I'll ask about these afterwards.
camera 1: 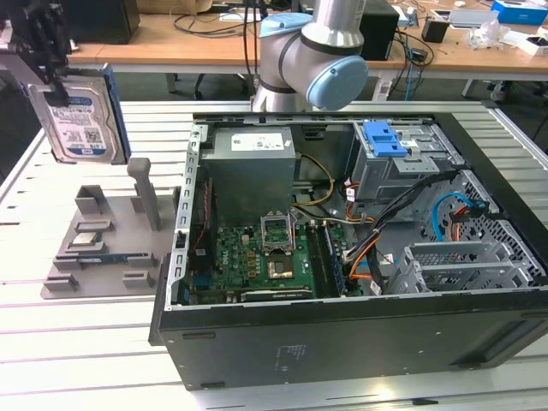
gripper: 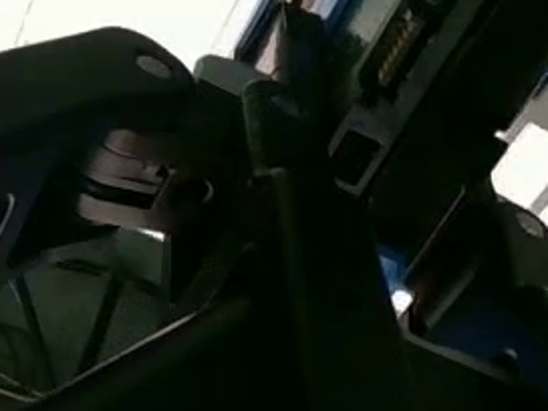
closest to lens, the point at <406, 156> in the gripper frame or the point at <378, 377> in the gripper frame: the point at <378, 377> in the gripper frame
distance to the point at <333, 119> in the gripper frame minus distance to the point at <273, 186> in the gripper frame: 3 centimetres
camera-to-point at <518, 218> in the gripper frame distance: 12 centimetres
